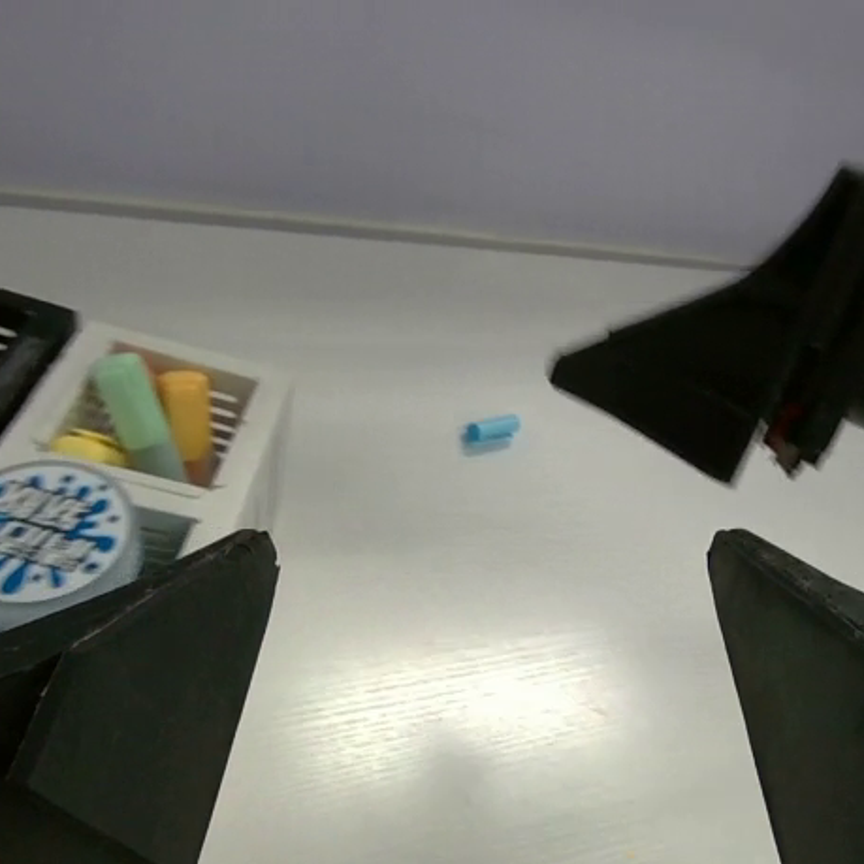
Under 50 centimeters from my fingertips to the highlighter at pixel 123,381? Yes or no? Yes.
